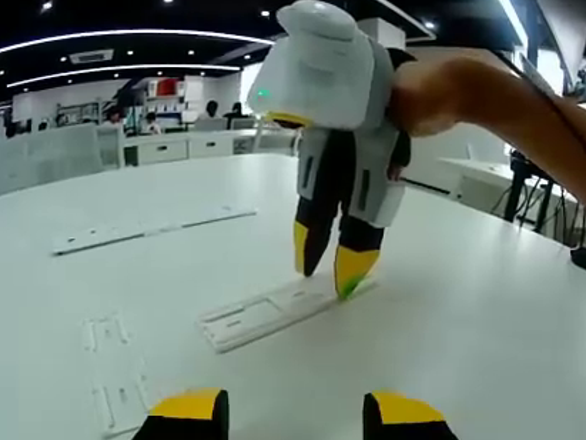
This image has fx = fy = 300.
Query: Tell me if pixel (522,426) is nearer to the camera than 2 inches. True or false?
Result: False.
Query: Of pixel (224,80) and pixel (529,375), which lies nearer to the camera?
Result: Pixel (529,375).
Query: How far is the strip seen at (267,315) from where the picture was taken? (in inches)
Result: 8.5 inches.
